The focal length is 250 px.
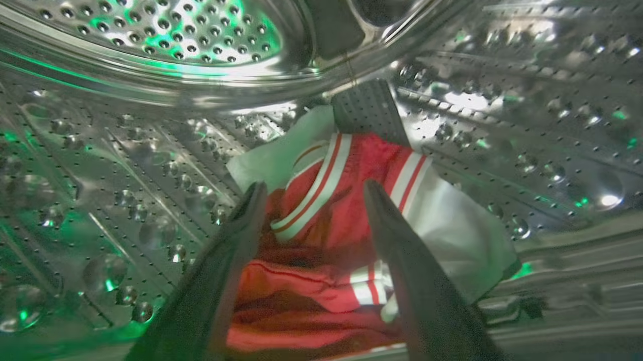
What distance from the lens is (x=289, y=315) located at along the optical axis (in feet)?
0.43

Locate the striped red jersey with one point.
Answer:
[351,165]

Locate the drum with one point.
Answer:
(151,29)

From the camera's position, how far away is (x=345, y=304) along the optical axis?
5.27 inches

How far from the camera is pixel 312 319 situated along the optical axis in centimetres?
13.1

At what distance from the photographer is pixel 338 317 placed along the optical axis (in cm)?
13.1

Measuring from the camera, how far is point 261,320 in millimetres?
130

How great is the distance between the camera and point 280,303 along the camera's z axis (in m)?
0.14

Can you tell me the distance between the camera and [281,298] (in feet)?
0.45
